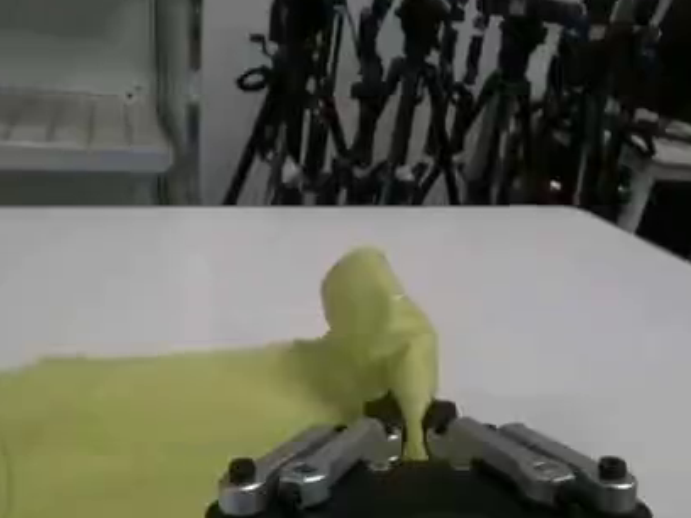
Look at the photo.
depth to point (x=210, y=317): 0.375 m
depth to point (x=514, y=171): 1.320 m
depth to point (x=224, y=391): 0.290 m
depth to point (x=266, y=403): 0.285 m
